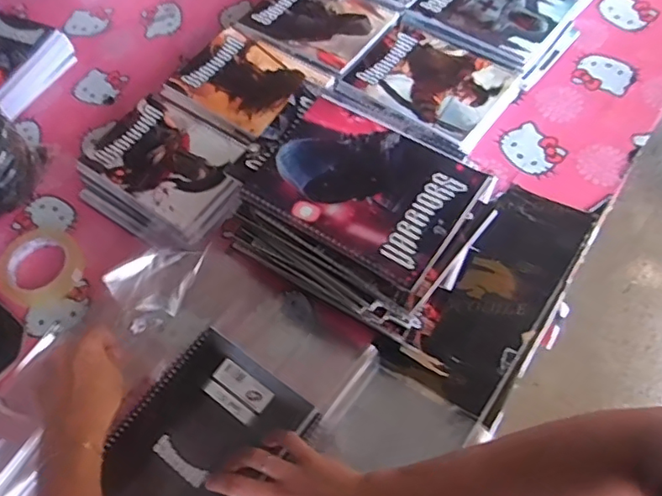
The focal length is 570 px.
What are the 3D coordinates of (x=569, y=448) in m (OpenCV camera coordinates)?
(0.186, 0.158, 0.450)

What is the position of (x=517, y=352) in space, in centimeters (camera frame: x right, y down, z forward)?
(21.4, 12.1, 65.9)

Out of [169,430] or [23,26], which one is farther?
[23,26]

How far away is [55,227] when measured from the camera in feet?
2.53

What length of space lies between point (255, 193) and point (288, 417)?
0.23 m

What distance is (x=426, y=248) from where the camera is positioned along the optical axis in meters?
0.53

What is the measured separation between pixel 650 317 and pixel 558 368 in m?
0.35

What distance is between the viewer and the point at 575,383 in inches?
61.39

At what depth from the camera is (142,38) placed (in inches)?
38.18

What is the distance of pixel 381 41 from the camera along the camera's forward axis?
33.67 inches

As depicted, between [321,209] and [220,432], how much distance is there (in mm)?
246

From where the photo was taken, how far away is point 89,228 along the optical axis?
764 millimetres

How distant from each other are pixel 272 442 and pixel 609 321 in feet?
4.60

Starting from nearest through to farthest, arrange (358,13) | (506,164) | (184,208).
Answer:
1. (184,208)
2. (506,164)
3. (358,13)

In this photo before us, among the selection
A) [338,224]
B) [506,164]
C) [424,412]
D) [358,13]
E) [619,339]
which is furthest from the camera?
[619,339]

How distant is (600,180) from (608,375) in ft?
3.27

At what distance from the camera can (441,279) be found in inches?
21.89

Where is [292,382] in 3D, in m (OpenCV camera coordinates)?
(-0.046, 0.161, 0.672)

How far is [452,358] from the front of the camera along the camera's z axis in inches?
25.90

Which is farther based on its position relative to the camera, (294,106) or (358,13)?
(358,13)

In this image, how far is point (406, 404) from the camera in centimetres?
62.9

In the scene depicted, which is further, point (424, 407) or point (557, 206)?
point (557, 206)

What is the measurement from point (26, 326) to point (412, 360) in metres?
0.48
